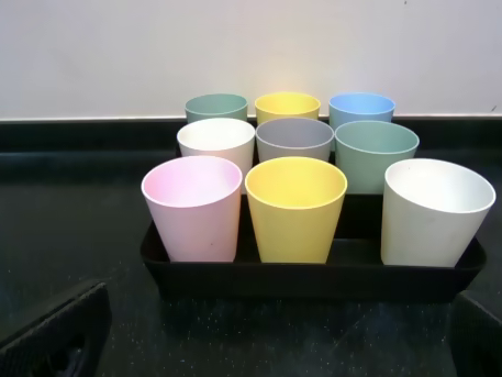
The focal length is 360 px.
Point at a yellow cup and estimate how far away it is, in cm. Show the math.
Location: (296, 185)
Opposite edges: (294, 261), (296, 157)
Apparent size = sqrt((296 - 294)^2 + (261 - 157)^2) = 104 px
Physical size: about 8.6 cm
Depth = focal length * physical size / apparent size = 360 * 8.6 / 104 = 29.8 cm
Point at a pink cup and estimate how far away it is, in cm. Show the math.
Location: (191, 186)
Opposite edges: (191, 156), (191, 261)
Apparent size = 261 - 156 = 105 px
Physical size: about 8.4 cm
Depth = focal length * physical size / apparent size = 360 * 8.4 / 105 = 28.8 cm
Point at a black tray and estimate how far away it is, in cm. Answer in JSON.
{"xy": [354, 278], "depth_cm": 26.5}
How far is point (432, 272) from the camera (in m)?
0.26
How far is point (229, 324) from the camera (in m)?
0.27
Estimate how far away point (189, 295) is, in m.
0.28
